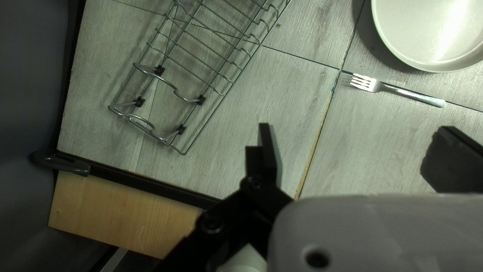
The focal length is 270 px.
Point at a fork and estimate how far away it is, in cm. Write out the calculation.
Pixel: (364, 82)
Opposite edges: (352, 79), (445, 105)
Size in the image = √((445 - 352)² + (105 - 79)²) = 97 px
Physical size ≈ 17.3 cm
Depth = focal length × physical size / size in the image = 270 × 17.3 / 97 = 48.2 cm
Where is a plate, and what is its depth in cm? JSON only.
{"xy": [430, 29], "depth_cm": 46.8}
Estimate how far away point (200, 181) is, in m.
0.52
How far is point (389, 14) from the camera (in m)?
0.47
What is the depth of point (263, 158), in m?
0.12
